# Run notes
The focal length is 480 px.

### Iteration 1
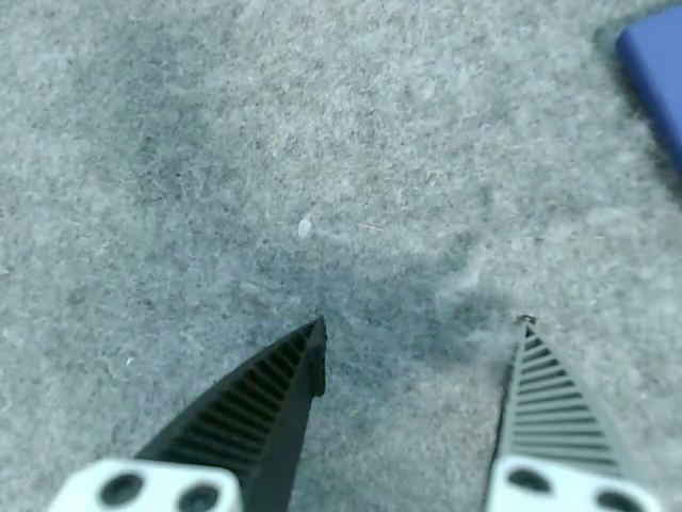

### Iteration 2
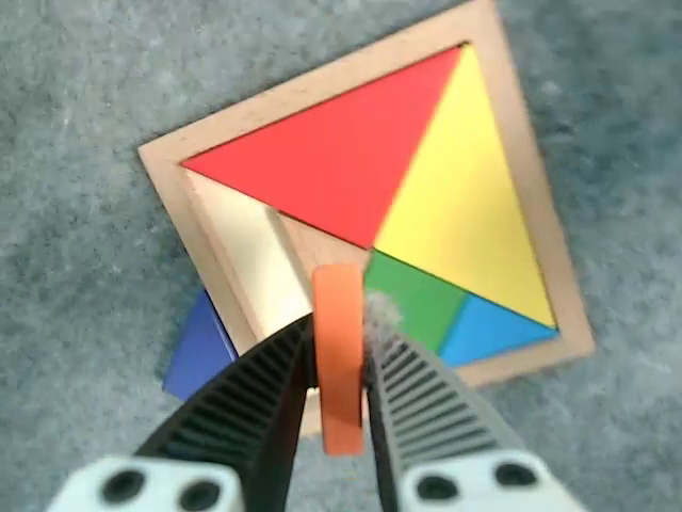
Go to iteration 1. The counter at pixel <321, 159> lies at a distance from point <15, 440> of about 138 millimetres.
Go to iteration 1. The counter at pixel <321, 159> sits 150 millimetres from the camera.
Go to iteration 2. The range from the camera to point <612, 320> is 175 millimetres.
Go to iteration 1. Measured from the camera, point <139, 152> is 164 millimetres away.
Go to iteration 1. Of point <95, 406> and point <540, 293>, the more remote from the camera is point <95, 406>.
